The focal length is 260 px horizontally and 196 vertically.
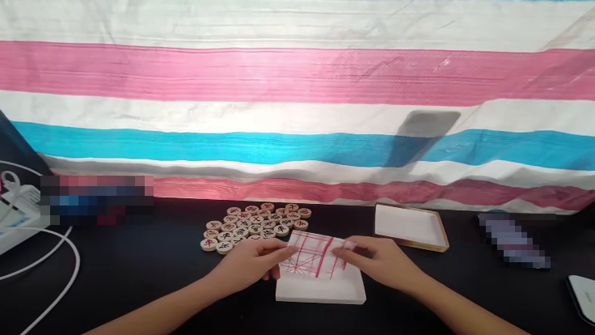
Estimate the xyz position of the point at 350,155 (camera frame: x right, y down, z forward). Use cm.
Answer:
(8.7, -2.3, 43.9)

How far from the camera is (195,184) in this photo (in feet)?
1.68

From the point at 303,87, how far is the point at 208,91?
0.12 metres

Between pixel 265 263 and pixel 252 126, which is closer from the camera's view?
pixel 265 263

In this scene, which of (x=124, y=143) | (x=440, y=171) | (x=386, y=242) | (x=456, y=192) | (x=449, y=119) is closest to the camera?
(x=386, y=242)

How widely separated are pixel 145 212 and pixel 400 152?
494mm

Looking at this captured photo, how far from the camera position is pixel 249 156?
17.42 inches

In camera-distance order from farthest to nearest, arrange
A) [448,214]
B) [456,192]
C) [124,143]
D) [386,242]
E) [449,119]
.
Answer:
[448,214] → [456,192] → [124,143] → [449,119] → [386,242]

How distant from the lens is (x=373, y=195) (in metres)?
0.53

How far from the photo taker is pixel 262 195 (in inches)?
21.09

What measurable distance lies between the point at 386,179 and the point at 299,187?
0.16 metres

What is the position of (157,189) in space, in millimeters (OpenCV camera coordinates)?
(-290, 61, 522)

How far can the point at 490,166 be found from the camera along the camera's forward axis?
0.48 metres

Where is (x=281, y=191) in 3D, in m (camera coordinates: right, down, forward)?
(-0.033, 0.067, 0.529)

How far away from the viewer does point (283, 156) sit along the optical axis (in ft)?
1.44

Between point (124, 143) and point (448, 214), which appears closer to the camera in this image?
point (124, 143)

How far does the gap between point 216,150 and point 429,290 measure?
400mm

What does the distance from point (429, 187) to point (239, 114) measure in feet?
1.26

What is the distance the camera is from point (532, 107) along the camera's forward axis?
16.08 inches

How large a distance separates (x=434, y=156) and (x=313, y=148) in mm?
216

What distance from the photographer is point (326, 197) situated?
0.53 m

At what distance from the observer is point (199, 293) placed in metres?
0.24
